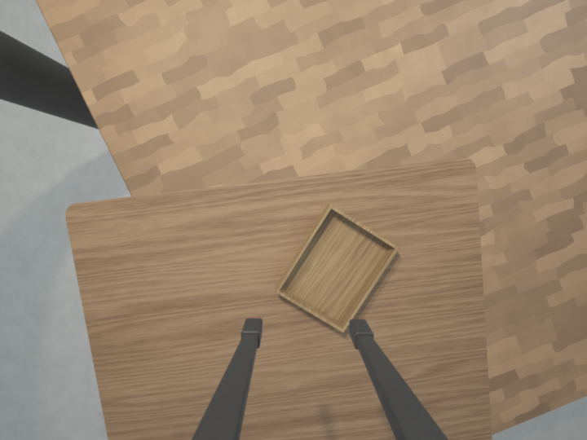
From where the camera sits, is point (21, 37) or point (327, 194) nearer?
point (327, 194)

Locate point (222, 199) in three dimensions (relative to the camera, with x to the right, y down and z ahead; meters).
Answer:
(-0.090, -0.027, 0.413)

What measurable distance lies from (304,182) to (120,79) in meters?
0.258

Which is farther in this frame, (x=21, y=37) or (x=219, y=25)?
(x=21, y=37)

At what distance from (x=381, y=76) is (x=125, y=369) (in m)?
0.505

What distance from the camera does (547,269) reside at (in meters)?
0.432

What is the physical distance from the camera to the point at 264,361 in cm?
43.6

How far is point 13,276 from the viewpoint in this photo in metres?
1.158

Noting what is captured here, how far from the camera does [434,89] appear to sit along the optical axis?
0.405 m

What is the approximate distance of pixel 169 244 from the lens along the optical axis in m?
0.417

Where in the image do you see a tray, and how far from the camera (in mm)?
(335,268), 422 mm

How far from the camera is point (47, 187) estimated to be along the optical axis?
1.129 meters

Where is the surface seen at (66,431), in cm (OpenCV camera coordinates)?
(-85.7, 79.8, 122.2)

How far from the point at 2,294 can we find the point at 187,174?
1.228m

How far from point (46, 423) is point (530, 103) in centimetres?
173.0

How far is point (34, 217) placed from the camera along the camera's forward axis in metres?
1.139

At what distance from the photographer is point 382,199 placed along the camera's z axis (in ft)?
1.370

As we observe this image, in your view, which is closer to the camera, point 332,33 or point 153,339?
point 332,33
